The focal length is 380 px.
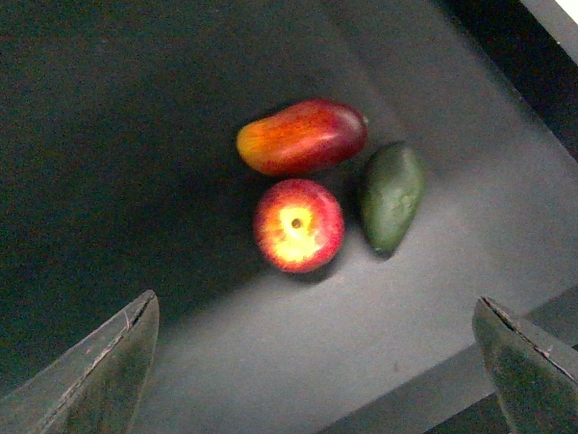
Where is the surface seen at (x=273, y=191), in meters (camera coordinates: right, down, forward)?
(-0.013, -0.020, 0.311)

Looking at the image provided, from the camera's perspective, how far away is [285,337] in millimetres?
342

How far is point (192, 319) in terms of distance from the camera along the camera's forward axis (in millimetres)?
350

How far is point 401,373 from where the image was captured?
0.33 meters

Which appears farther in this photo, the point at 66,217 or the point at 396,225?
the point at 66,217

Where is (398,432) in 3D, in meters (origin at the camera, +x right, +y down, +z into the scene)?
(0.091, 0.179, 0.315)

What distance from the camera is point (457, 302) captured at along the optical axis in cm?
34.1

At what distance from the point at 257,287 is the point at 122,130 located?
0.749 ft

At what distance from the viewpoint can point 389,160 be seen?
1.074 feet

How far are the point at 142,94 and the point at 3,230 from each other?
0.20m

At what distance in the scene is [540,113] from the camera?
1.259 feet

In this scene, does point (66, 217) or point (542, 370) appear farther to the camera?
point (66, 217)

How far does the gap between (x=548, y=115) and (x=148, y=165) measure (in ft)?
1.33

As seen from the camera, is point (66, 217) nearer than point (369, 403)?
No

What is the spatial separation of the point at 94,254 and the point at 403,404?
0.32 metres

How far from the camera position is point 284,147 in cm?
33.4

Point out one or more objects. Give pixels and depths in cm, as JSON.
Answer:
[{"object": "red apple", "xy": [298, 226], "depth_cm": 29.9}, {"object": "red-orange elongated fruit", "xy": [303, 137], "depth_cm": 33.2}, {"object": "dark green elongated fruit", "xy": [389, 197], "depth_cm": 31.7}, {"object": "dark ledge", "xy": [438, 392], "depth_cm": 32.2}]

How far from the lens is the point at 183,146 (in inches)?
15.90
